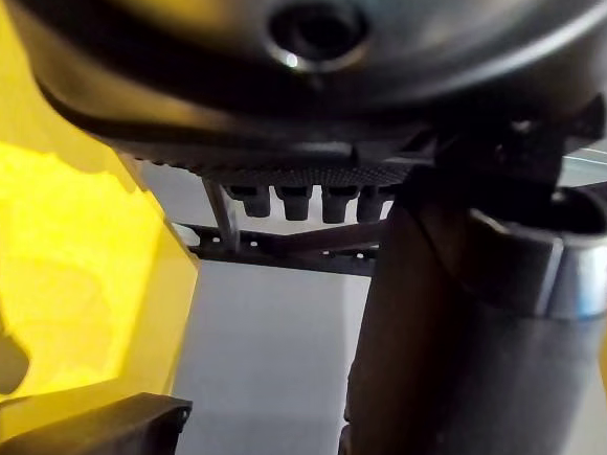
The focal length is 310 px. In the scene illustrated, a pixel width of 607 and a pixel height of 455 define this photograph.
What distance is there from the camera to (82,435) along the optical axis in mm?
63

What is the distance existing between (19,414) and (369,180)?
0.18m

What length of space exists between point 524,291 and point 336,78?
40 millimetres

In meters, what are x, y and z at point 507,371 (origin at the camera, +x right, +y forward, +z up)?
(0.031, 0.045, -0.022)

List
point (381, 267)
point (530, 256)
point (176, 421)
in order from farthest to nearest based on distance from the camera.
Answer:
1. point (176, 421)
2. point (381, 267)
3. point (530, 256)

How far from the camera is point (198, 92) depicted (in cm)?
4.8

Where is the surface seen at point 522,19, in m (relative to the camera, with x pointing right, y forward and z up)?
(0.028, 0.039, 0.026)

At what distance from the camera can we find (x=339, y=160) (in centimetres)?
6.1

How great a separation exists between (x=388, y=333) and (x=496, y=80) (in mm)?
46

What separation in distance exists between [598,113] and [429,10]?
0.03 metres

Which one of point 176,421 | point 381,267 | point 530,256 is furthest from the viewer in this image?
point 176,421

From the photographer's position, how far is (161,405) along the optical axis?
91 millimetres

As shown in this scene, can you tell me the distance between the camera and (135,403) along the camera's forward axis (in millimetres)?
87

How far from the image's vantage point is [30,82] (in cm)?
13.8

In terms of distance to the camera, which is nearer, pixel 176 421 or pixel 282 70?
pixel 282 70

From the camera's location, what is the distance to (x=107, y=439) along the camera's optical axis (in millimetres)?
63

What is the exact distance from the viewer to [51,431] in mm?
64

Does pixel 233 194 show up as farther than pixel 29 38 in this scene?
Yes

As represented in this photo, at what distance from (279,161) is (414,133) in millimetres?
25

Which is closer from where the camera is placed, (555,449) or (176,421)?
(555,449)

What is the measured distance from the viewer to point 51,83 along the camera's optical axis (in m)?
0.05

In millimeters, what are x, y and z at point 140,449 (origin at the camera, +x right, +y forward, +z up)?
(-39, 73, -53)
